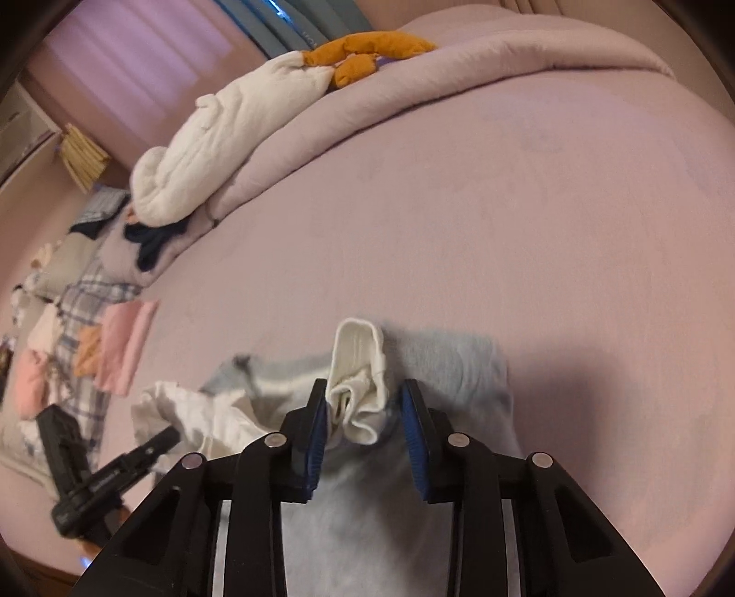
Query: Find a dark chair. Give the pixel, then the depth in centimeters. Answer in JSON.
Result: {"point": null, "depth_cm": null}
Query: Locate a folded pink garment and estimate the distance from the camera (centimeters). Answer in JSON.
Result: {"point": [123, 345], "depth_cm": 52}
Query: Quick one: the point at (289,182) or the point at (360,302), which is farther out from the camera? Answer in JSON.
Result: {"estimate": "point at (289,182)"}
